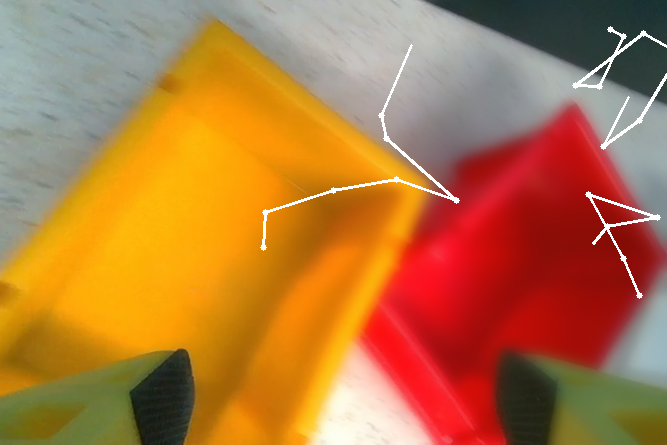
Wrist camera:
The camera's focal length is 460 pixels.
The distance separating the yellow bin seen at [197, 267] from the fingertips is 16.4 centimetres.
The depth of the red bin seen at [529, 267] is 34.0 centimetres.
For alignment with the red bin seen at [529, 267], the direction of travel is right.
